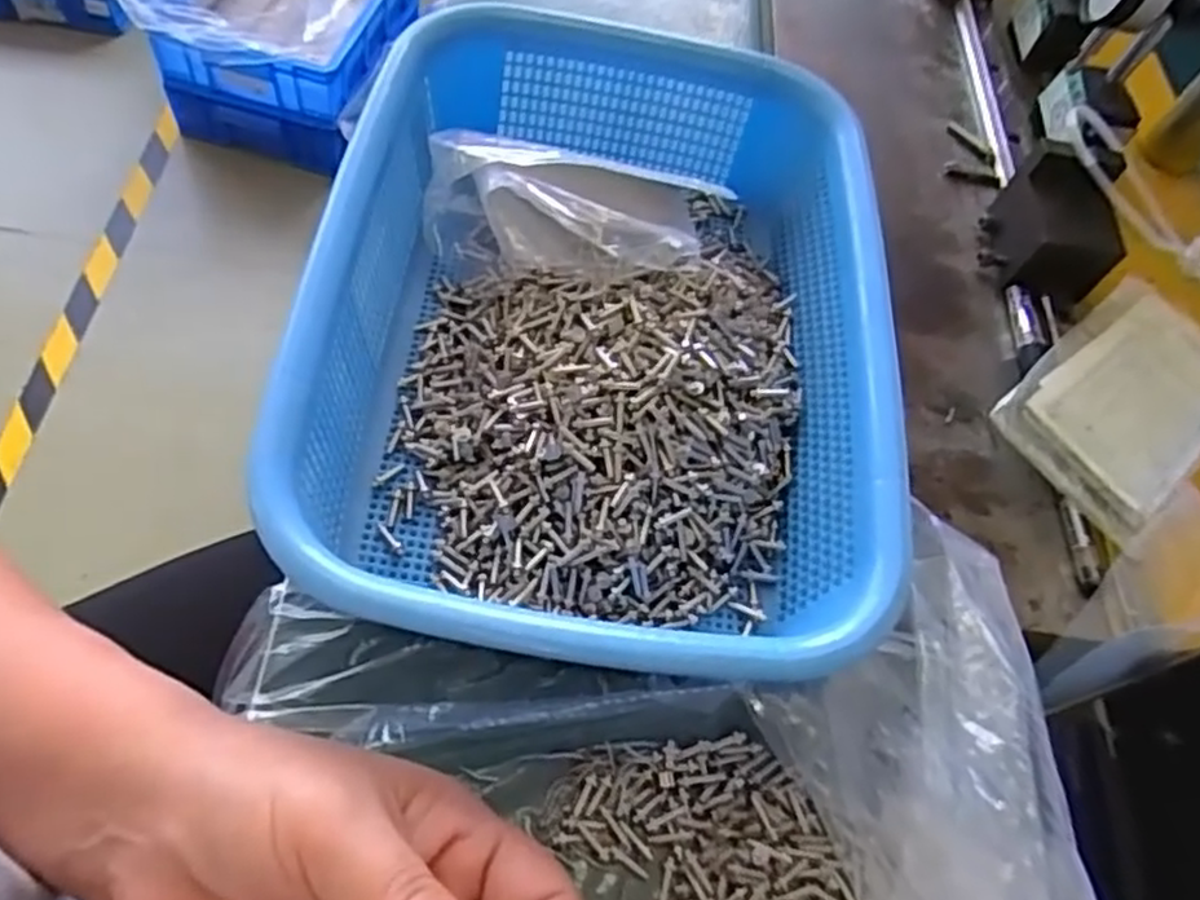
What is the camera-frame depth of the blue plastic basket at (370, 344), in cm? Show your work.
Edges: (578, 19), (578, 664)
Physical span parallel to the image plane ≈ 26.1 cm
Apparent span = 664 − 19 = 645 px
Focal length ≈ 860 px
Distance = focal length × physical span ÷ apparent span = 860 × 26.1 ÷ 645 = 34.8 cm
